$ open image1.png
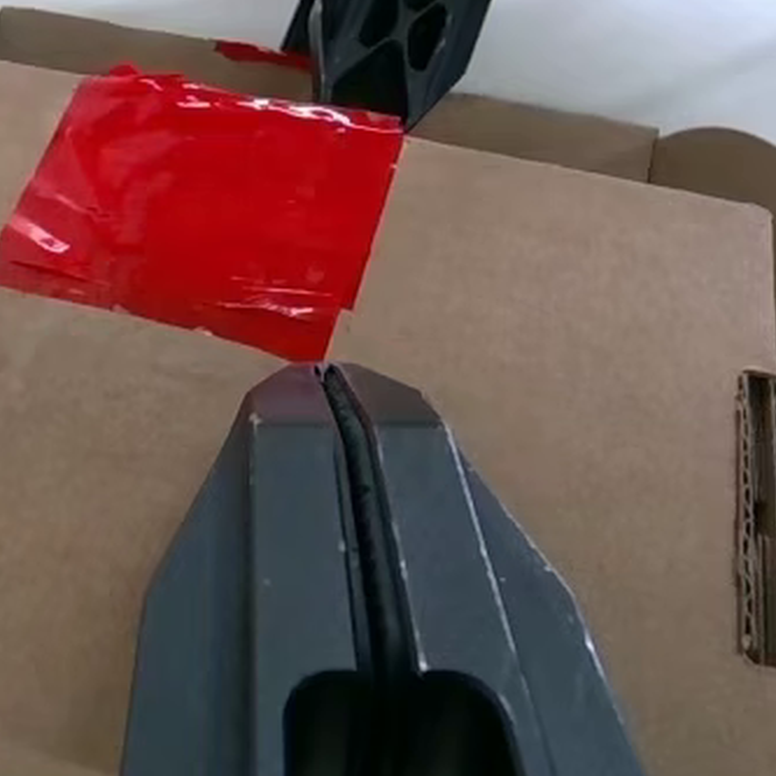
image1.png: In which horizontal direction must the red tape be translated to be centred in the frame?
right
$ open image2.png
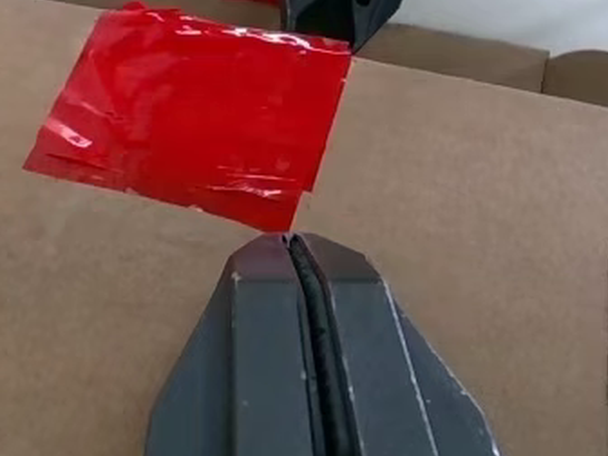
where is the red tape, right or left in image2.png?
left
